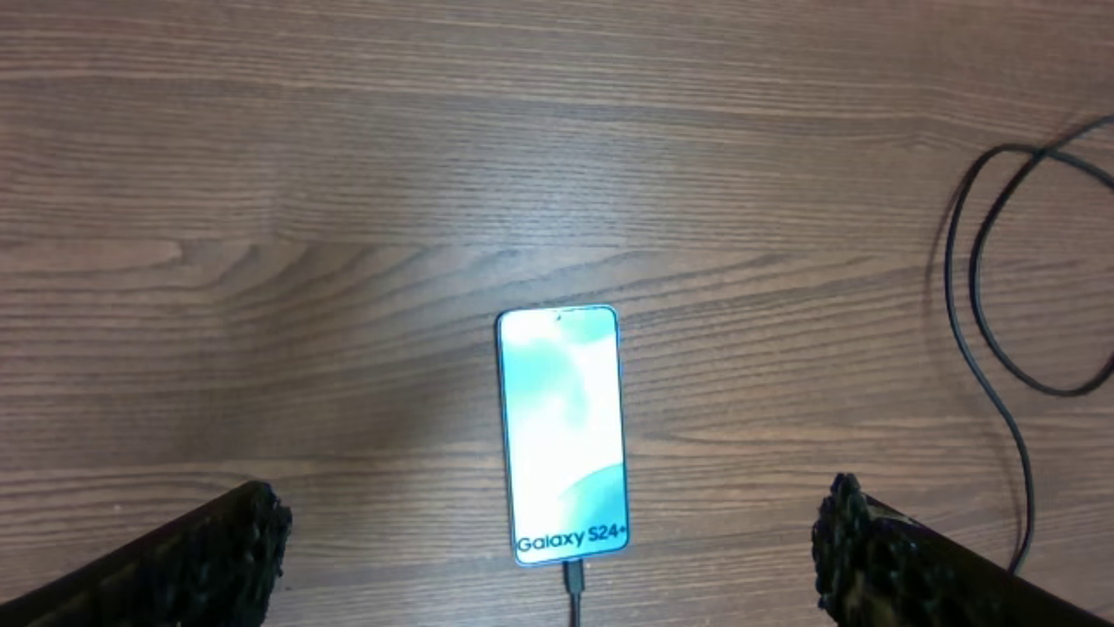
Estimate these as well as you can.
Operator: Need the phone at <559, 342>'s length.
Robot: 15.6 centimeters.
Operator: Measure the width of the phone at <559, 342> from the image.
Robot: 7.3 centimeters.
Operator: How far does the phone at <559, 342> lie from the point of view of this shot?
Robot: 34.7 centimeters.
